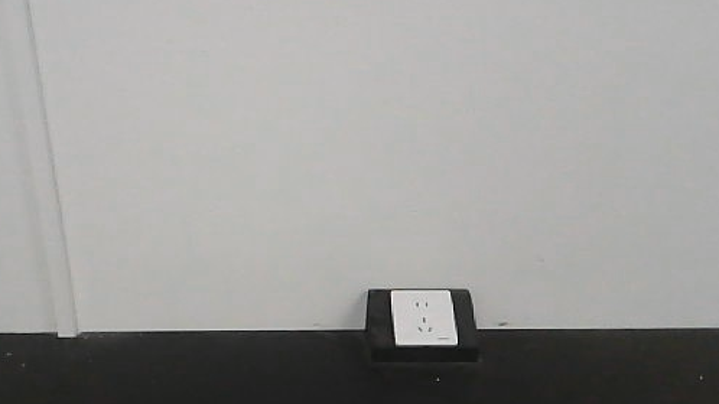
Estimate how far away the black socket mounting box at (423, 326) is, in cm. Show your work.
Opposite edges: (423, 289), (423, 364)
Physical size ~ 11.0 cm
Size in pixels = 364 - 289 = 75 px
Focal length ~ 710 px
Depth = focal length * physical size / size in pixels = 710 * 11.0 / 75 = 104.1 cm
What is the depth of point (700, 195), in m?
0.971
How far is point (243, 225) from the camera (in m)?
0.984
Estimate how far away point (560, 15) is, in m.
0.880
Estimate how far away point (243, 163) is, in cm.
94.7
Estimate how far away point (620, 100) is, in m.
0.924
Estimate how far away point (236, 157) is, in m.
0.944
